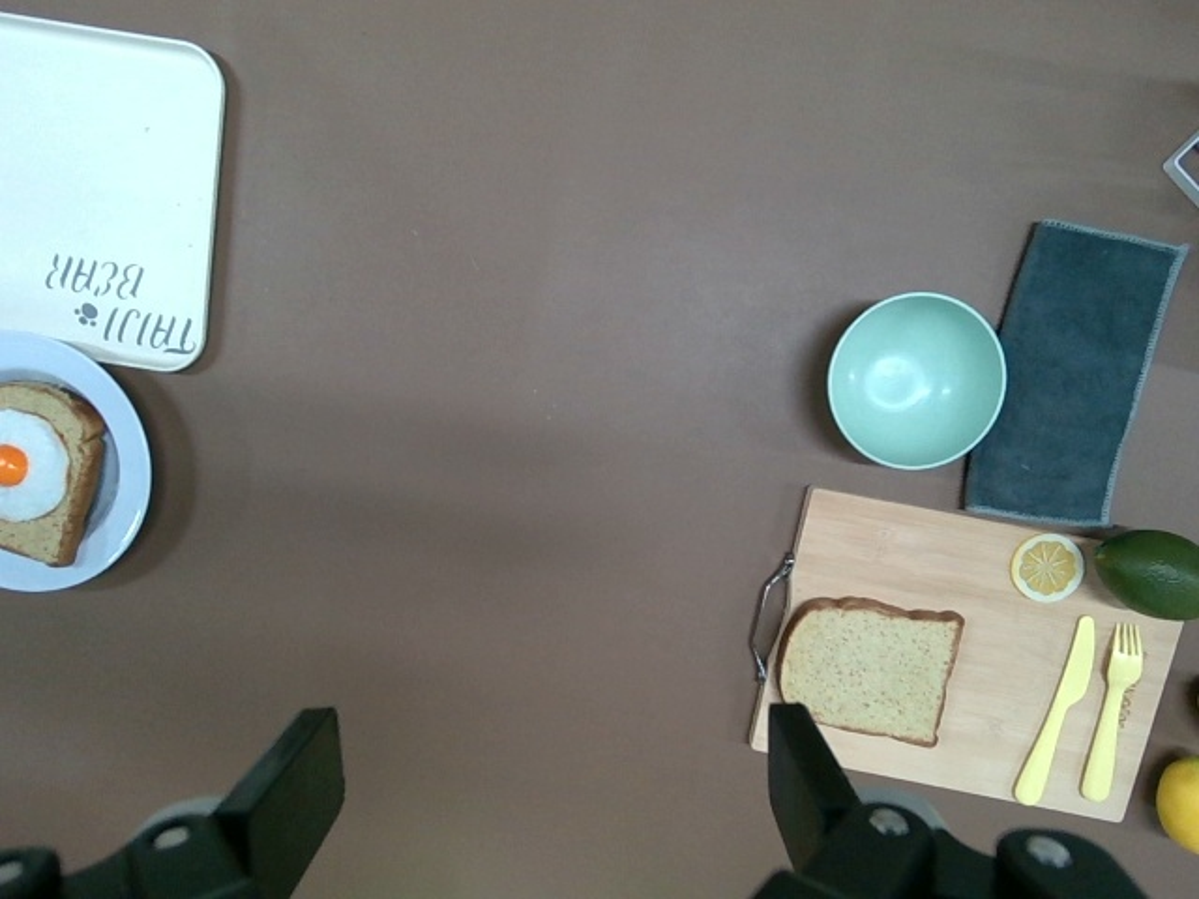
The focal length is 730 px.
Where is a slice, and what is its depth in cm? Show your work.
Location: (872, 669)
Endpoints: (780, 649), (947, 681)
Size in the image = √((947 − 780)² + (681 − 649)²) = 170 px
Real size ≈ 14.6 cm
Depth = focal length × real size / size in the image = 730 × 14.6 / 170 = 62.7 cm
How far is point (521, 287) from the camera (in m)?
0.59
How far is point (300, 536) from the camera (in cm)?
62.8
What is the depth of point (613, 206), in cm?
58.1
